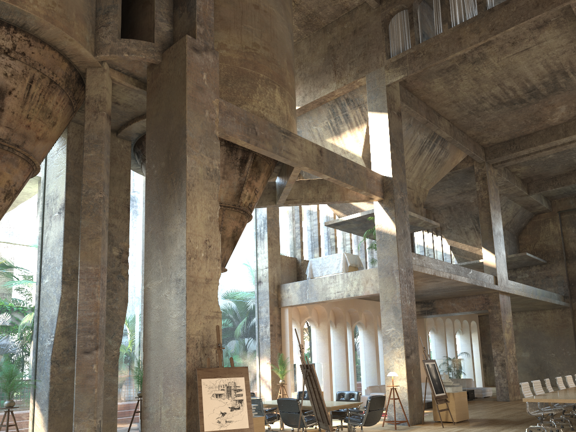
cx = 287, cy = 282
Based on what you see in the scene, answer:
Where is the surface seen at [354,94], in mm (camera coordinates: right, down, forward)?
(1949, -5516, 14455)

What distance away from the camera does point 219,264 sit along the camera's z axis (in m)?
7.28

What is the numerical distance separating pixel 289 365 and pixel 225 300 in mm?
42491

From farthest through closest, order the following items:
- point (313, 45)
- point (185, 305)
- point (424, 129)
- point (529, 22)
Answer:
point (424, 129) → point (313, 45) → point (529, 22) → point (185, 305)

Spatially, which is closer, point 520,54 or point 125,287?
point 125,287

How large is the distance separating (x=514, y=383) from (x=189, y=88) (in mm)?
15559

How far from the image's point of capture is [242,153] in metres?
10.3

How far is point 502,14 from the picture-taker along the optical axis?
1120cm

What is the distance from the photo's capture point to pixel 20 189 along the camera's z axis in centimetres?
796

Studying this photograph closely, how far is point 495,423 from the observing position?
11.6 meters

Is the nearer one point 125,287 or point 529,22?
point 125,287

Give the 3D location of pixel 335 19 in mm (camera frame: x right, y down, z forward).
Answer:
(1406, -7778, 14626)

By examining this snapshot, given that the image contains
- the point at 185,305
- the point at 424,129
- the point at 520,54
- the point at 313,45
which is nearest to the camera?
the point at 185,305

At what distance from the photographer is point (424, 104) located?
50.1ft

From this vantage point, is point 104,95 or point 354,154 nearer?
point 104,95

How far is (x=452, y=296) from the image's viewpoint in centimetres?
1851

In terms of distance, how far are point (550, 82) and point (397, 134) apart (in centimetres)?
514

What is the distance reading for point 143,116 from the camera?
9.64m

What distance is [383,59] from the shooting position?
13322 mm

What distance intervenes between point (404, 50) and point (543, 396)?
369 inches

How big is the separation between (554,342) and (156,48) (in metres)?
23.8

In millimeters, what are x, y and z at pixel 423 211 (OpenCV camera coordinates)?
(6658, -3525, 24329)

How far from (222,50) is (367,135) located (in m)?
6.47
